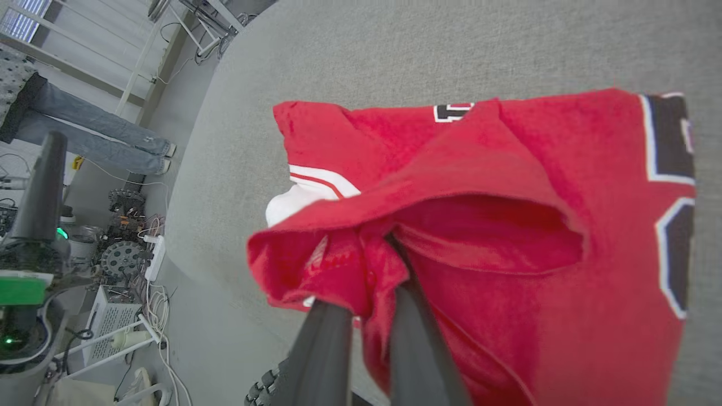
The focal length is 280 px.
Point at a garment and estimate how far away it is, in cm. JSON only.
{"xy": [56, 103], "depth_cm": 139.5}
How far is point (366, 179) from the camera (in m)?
0.20
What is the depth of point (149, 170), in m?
1.94
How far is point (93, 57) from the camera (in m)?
2.49
